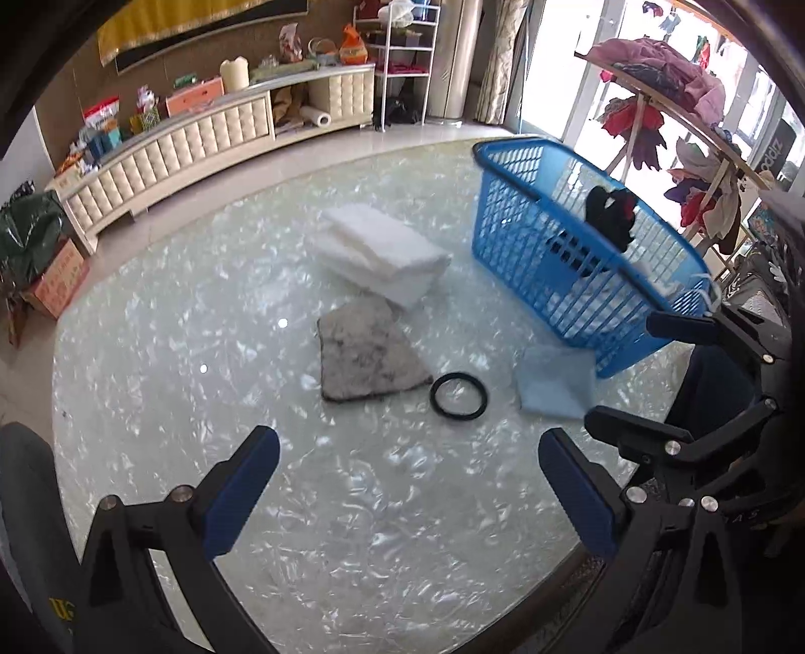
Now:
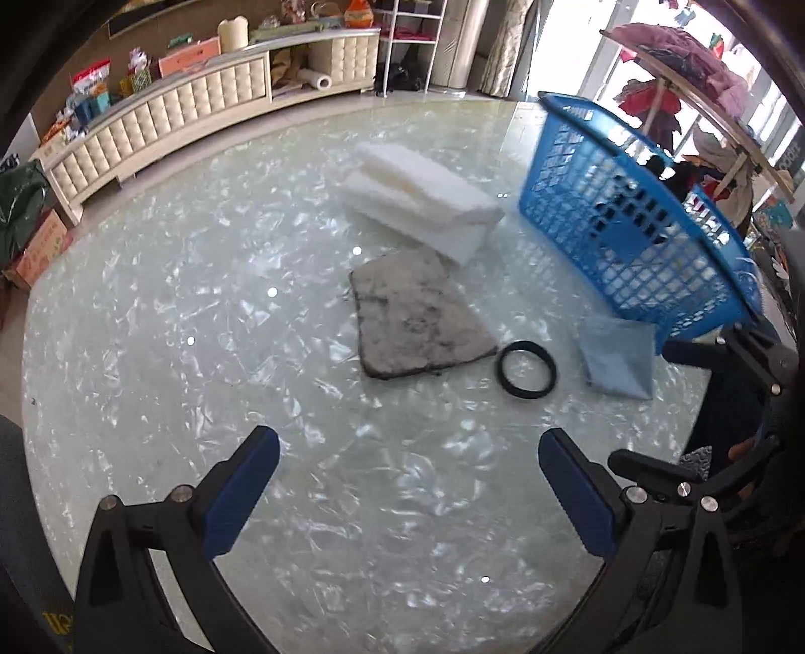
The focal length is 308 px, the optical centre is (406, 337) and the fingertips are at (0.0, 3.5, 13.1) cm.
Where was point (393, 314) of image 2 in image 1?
[347, 353]
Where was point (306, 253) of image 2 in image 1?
[286, 303]
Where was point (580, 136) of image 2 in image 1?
[507, 186]
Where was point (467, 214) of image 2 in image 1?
[407, 268]
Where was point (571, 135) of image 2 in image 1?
[501, 185]
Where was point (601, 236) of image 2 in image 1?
[538, 273]
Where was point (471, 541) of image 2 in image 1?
[405, 535]
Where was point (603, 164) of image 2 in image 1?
[530, 208]
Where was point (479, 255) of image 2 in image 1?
[426, 298]
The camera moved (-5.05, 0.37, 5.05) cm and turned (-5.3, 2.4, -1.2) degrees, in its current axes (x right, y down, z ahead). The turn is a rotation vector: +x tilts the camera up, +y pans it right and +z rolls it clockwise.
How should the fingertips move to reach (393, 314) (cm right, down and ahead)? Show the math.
Same point in image 1: (347, 353)
Lens distortion: small
Corrected for the turn = (347, 353) rotated by (5.3, -2.4, 1.2) degrees = (333, 323)
Shift in x = 333 - 393 = -60 px
Pixels from centre = 333 - 406 = -73 px
Depth = (focal length · move right - pixels from centre · move ahead) / shift = (308 · (-5.05) - (-73) · 5.05) / (-60) = (-1555.4 - (-368.65)) / (-60) = -1186.75 / (-60) = 19.8 cm
Right of the camera = (x - centre x) · depth / focal length = (393 - 406) · 19.8 / 308 = -0.8 cm
Down from the camera = (y - centre y) · depth / focal length = (314 - 337) · 19.8 / 308 = -1.5 cm
From the fingertips = (right, down, depth) - fingertips = (-0.8, -1.5, 19.8) - (0.0, 3.5, 13.1) = (-0.8, -5.0, 6.7) cm
Between the fingers? no
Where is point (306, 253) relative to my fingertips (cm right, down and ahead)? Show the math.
Same point in image 1: (286, 303)
Lens distortion: too large to triangulate
Estimated depth ≈ 22.0 cm
Right of the camera ≈ -7.6 cm
Down from the camera ≈ -6.4 cm
From the fingertips = (right, down, depth) - fingertips = (-7.6, -6.4, 22.0) - (0.0, 3.5, 13.1) = (-7.6, -9.9, 8.9) cm
Between the fingers? no
